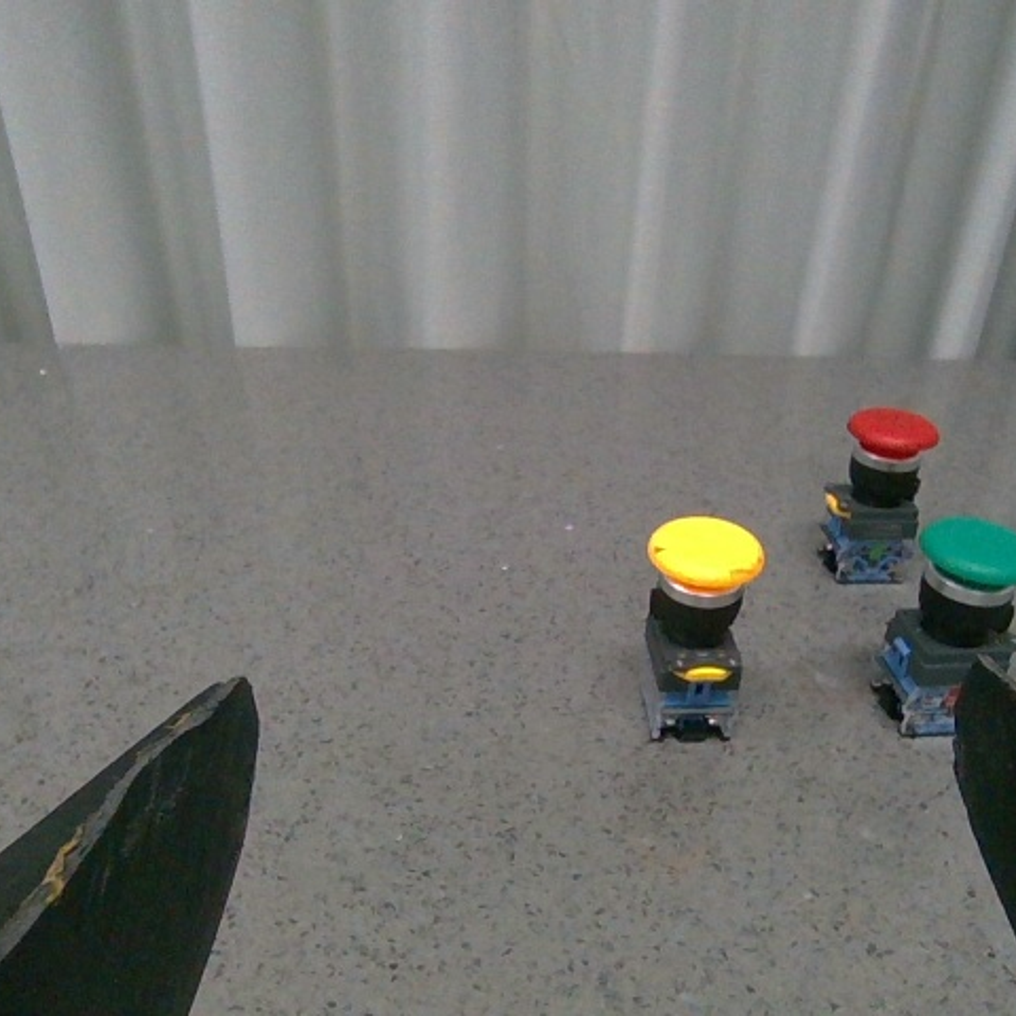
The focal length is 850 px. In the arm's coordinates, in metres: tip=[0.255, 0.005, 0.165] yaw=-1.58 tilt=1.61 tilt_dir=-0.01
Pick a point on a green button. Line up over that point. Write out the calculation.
Green button: at (964, 617)
Going straight down, the gripper lands: below the image
Gap right in the image ≈ 0.146 m
Gap up in the image ≈ 0.157 m
Image right, in the arm's axes = (cos(yaw), sin(yaw)) = (cos(-1.58), sin(-1.58)) = (-0.009, -1.000)
Image up, in the arm's axes = (-sin(yaw), cos(yaw)) = (1.000, -0.009)
Move = gap right × image right + gap up × image up = 0.146 × (-0.009, -1.000) + 0.157 × (1.000, -0.009) = (0.156, -0.147) m
New position = tip + move = (0.255, 0.005) + (0.156, -0.147) = (0.411, -0.142) m
Length of the move = √(0.156² + (-0.147)²) = 0.214 m
Already lined up (within 0.02 m)? 0.214 ≥ 0.02, so no
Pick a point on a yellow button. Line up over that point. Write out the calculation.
Yellow button: at (701, 621)
Going straight down, the gripper lands: below the image
Gap right in the image ≈ 0.055 m
Gap up in the image ≈ 0.153 m
Image right, in the arm's axes = (cos(yaw), sin(yaw)) = (cos(-1.58), sin(-1.58)) = (-0.009, -1.000)
Image up, in the arm's axes = (-sin(yaw), cos(yaw)) = (1.000, -0.009)
Move = gap right × image right + gap up × image up = 0.055 × (-0.009, -1.000) + 0.153 × (1.000, -0.009) = (0.153, -0.056) m
New position = tip + move = (0.255, 0.005) + (0.153, -0.056) = (0.408, -0.051) m
Length of the move = √(0.153² + (-0.056)²) = 0.163 m
Already lined up (within 0.02 m)? 0.163 ≥ 0.02, so no
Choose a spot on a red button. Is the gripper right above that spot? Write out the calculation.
Red button: at (881, 485)
Going straight down, the gripper lands: below the image
Gap right in the image ≈ 0.157 m
Gap up in the image ≈ 0.260 m
Image right, in the arm's axes = (cos(yaw), sin(yaw)) = (cos(-1.58), sin(-1.58)) = (-0.009, -1.000)
Image up, in the arm's axes = (-sin(yaw), cos(yaw)) = (1.000, -0.009)
Move = gap right × image right + gap up × image up = 0.157 × (-0.009, -1.000) + 0.260 × (1.000, -0.009) = (0.259, -0.159) m
New position = tip + move = (0.255, 0.005) + (0.259, -0.159) = (0.514, -0.154) m
Length of the move = √(0.259² + (-0.159)²) = 0.304 m
Lined up (within 0.02 m)? 0.304 ≥ 0.02, so no
